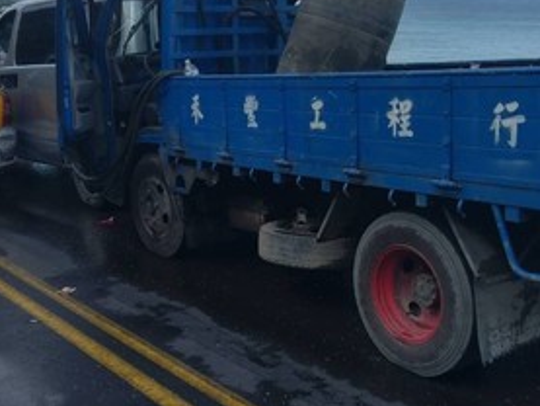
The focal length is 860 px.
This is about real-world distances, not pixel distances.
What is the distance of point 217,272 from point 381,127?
2.64 m

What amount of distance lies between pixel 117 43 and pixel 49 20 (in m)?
2.42

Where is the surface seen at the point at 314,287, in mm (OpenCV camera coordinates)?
(354, 673, 6830)

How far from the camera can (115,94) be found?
8.18 m

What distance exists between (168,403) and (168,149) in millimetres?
2988

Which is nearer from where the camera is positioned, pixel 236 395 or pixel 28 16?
pixel 236 395

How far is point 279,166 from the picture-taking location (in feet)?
19.4

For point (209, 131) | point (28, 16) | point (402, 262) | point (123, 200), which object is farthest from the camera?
point (28, 16)

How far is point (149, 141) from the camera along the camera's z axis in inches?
297

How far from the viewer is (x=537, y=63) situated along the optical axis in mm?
6664

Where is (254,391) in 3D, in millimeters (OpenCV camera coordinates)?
(-90, 1063, 4847)

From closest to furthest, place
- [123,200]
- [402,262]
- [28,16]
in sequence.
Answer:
1. [402,262]
2. [123,200]
3. [28,16]

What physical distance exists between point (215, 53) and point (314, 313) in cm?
292

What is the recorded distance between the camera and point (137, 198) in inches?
311

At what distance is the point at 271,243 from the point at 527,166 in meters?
2.40

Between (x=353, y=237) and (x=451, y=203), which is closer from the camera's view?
(x=451, y=203)

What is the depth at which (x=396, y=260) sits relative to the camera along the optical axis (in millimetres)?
5374

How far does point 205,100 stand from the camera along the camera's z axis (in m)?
6.66

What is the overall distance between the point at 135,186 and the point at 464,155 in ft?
13.2

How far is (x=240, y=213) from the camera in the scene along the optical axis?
7081 millimetres

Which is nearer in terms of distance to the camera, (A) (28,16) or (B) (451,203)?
(B) (451,203)

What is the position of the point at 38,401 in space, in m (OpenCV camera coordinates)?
(-1.29, 1.10, 4.72)

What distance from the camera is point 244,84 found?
20.3 ft
